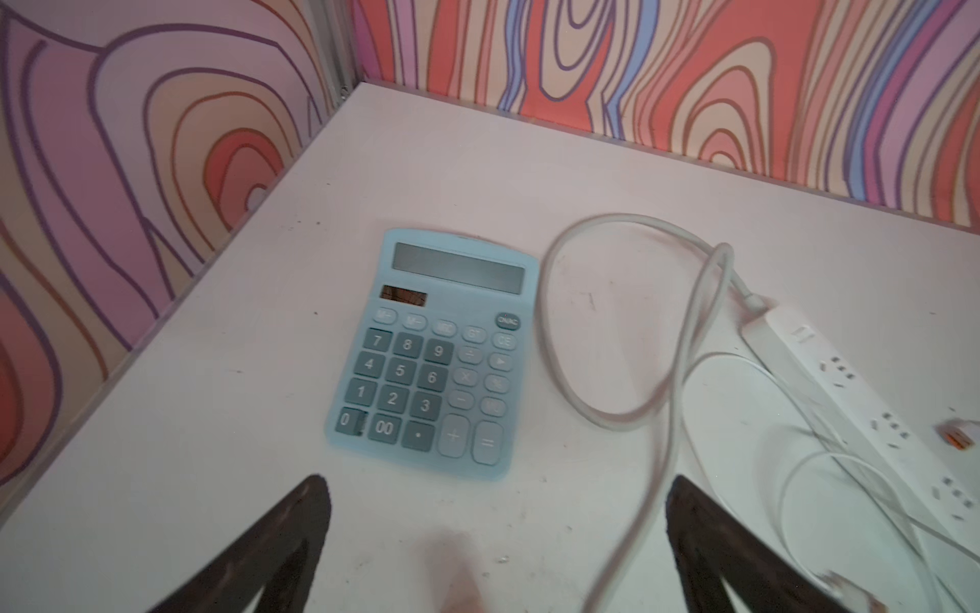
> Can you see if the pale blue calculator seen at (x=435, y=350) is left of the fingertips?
yes
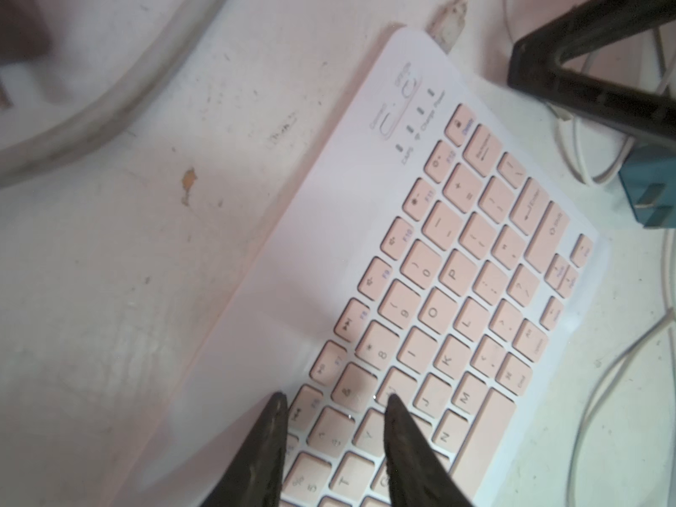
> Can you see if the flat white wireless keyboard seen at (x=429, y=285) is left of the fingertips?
no
